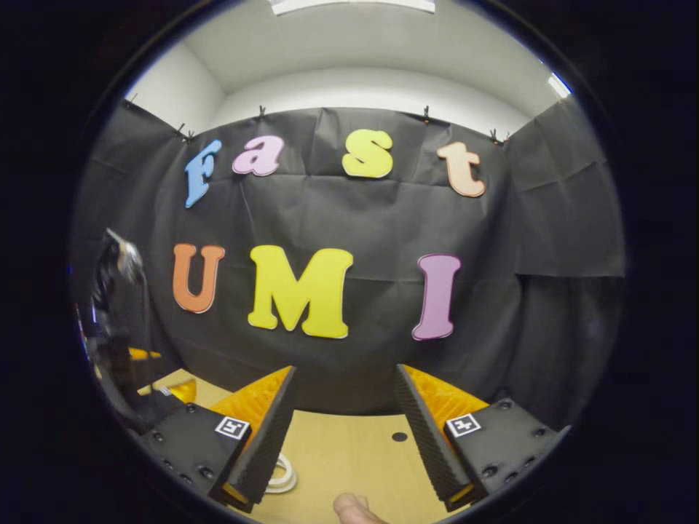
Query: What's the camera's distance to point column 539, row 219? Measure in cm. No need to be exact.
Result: 69 centimetres.
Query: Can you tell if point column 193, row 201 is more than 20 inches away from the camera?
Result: Yes.
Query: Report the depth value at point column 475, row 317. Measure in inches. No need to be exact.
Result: 28 inches.
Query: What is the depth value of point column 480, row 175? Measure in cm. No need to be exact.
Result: 81 centimetres.
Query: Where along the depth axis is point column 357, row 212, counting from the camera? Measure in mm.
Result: 756 millimetres.
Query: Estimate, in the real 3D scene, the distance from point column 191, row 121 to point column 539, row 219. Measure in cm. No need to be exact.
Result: 216 centimetres.
